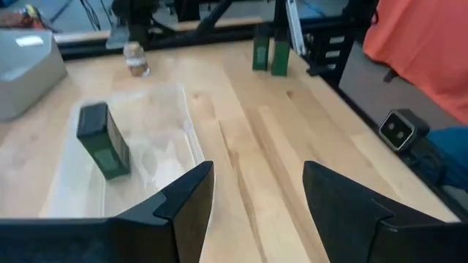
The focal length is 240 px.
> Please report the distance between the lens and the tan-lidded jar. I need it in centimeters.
About 47.4 centimetres.
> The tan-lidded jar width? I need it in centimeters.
About 3.8 centimetres.
